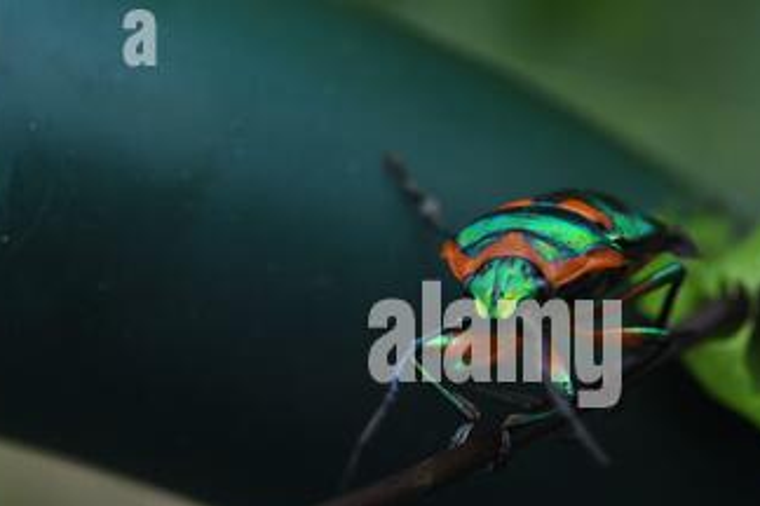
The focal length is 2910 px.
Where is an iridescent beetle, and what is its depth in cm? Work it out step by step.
Pixel: (543, 272)
Endpoints: (350, 460), (676, 228)
Size in the image = sqrt((676 - 350)**2 + (460 - 228)**2) = 400 px
True size ~ 1.6 cm
Depth = focal length * true size / size in the image = 2910 * 1.6 / 400 = 11.6 cm
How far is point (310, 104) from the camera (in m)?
0.12
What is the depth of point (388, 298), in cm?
11.8
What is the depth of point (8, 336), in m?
0.11
